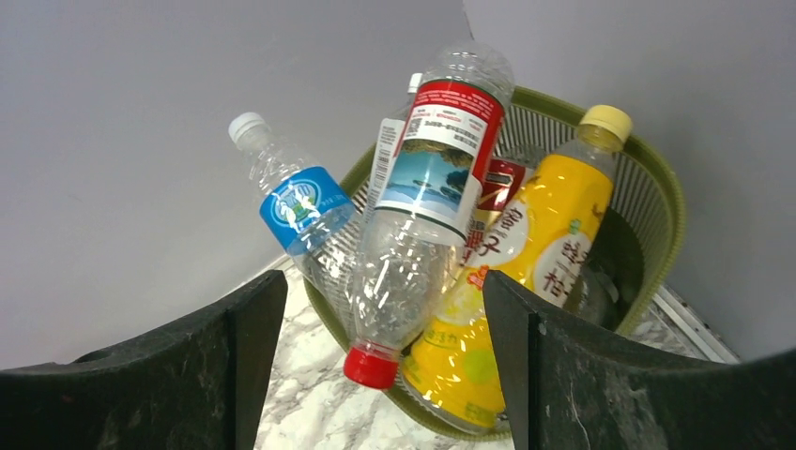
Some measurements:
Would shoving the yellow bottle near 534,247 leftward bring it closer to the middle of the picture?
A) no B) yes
B
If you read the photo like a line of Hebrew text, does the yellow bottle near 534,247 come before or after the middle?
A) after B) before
B
